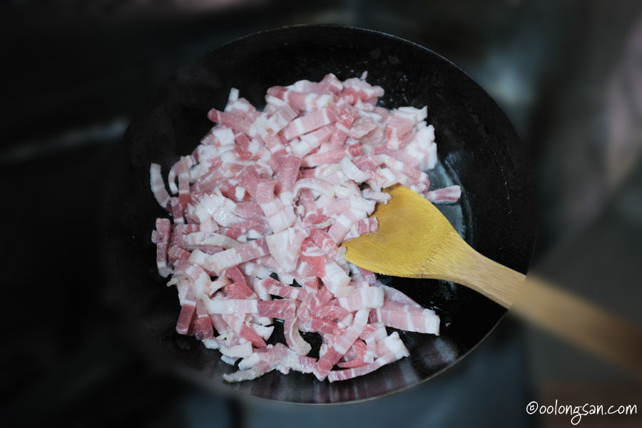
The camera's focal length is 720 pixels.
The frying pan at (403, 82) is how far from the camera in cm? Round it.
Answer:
It's roughly 49 centimeters from the lens.
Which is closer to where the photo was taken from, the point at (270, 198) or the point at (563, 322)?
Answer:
Pretty sure it's the point at (270, 198).
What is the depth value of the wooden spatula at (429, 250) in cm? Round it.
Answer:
Roughly 44 centimeters from the viewpoint.
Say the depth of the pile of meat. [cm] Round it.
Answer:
It's 44 centimeters away.
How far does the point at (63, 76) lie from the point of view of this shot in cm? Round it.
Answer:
The camera is 50 centimeters from the point at (63, 76).
